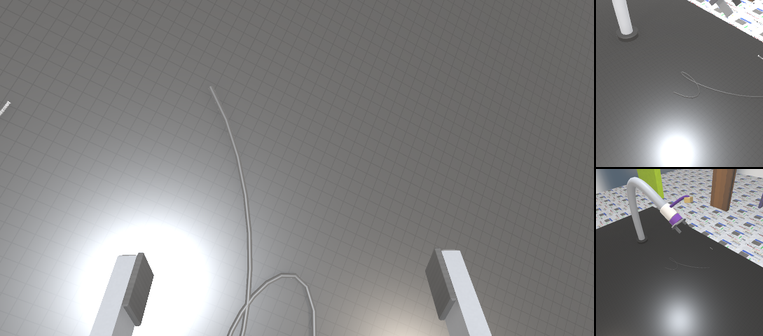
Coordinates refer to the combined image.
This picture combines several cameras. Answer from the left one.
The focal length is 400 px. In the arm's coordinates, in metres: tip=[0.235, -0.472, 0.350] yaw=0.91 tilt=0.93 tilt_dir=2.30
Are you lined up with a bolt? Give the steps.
Bolt: at (4, 108)
Spot straight below the gripper: (223, 237)
Error right in the image ≈ -0.188 m
Error up in the image ≈ 0.113 m
Image right, in the arm's axes = (cos(yaw), sin(yaw)) = (cos(0.91), sin(0.91)) = (0.614, 0.790)
Image up, in the arm's axes = (-sin(yaw), cos(yaw)) = (-0.790, 0.614)
Move = error right × image right + error up × image up = -0.188 × (0.614, 0.790) + 0.113 × (-0.790, 0.614) = (-0.205, -0.079) m
Goal = tip + move = (0.235, -0.472) + (-0.205, -0.079) = (0.030, -0.551) m
Distance to move = √((-0.205)² + (-0.079)²) = 0.220 m
Lined up (within 0.02 m)? 0.220 ≥ 0.02, so no
